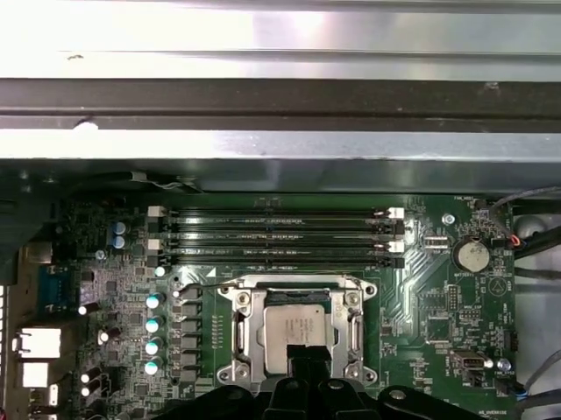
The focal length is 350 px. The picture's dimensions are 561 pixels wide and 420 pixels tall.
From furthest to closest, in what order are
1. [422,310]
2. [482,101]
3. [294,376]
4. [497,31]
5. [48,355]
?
1. [497,31]
2. [422,310]
3. [48,355]
4. [294,376]
5. [482,101]

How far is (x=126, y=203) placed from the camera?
22.9cm

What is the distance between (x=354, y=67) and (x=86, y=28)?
0.203 m

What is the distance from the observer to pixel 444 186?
196mm

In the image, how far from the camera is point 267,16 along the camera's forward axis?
258mm

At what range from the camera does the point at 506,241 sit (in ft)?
0.707

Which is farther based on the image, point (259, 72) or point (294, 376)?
point (259, 72)

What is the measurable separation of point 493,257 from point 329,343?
0.123 m

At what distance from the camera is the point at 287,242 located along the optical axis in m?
0.225

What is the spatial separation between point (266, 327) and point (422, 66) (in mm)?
220

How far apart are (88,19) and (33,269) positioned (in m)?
0.185

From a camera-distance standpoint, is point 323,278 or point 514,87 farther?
point 323,278

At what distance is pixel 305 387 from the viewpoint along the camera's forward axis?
0.107 m

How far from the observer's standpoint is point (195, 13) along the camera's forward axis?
0.842 ft

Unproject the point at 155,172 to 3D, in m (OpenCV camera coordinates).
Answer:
(-0.068, -0.023, 0.188)

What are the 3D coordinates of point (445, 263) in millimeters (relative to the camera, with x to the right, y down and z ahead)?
(109, 32, 227)

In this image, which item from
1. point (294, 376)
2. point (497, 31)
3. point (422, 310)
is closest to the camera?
point (294, 376)

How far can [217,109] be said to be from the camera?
0.079 metres

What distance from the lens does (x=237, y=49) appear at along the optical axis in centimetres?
25.8

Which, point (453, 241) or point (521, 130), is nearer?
point (521, 130)

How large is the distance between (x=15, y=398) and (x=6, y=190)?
12.7cm

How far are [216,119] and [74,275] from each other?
0.655 ft

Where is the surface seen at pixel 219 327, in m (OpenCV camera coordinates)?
(-0.040, 0.073, 0.225)
